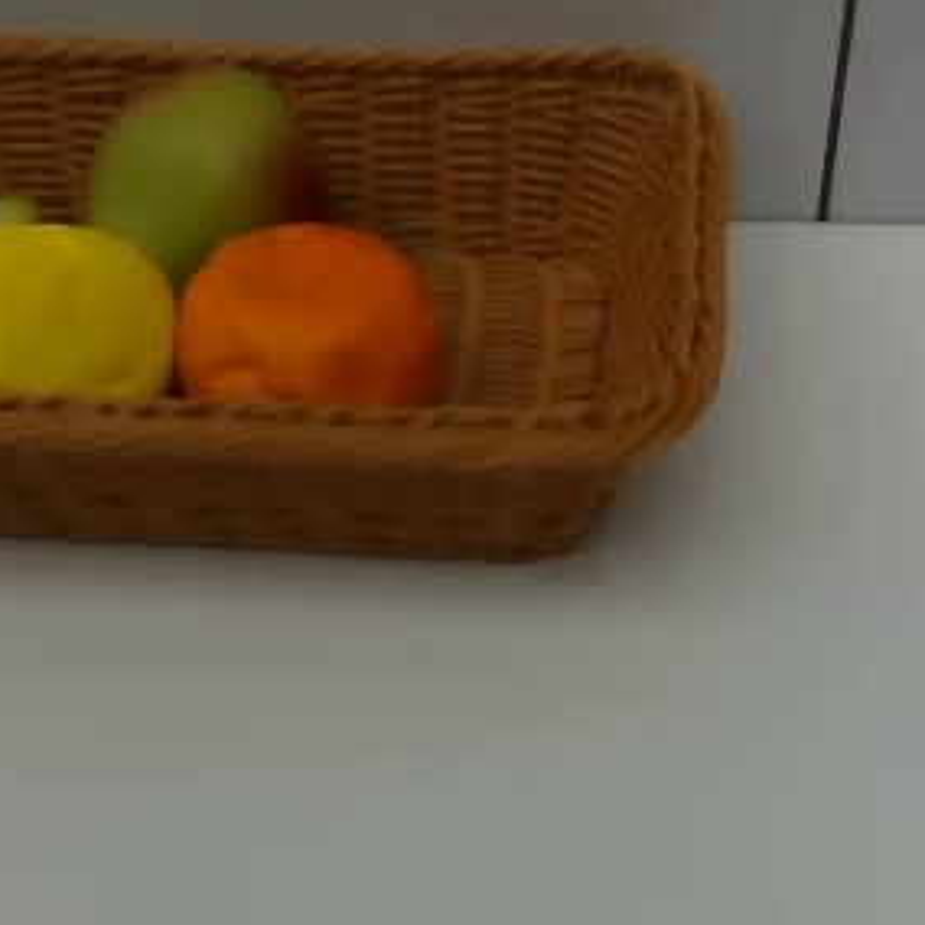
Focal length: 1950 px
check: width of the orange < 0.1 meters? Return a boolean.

True

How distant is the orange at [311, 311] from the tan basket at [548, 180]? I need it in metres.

0.136

